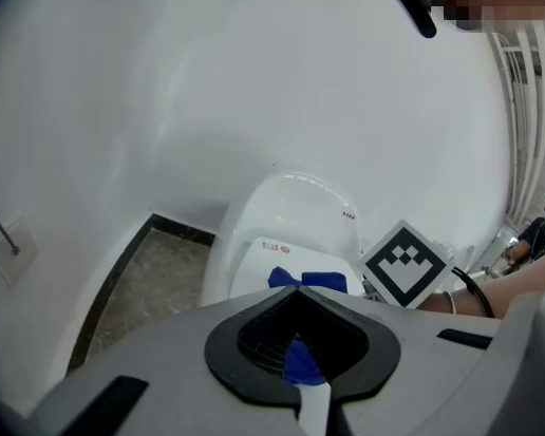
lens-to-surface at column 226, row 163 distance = 62.9 cm
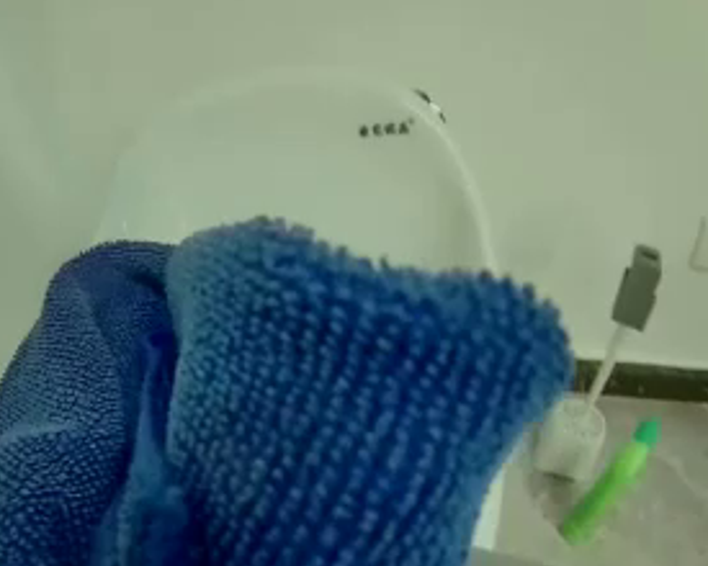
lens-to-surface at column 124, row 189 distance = 38.5 cm
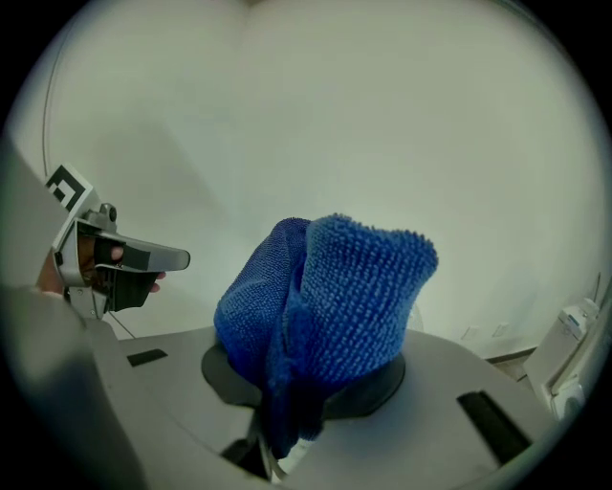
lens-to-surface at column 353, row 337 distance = 4.8 cm
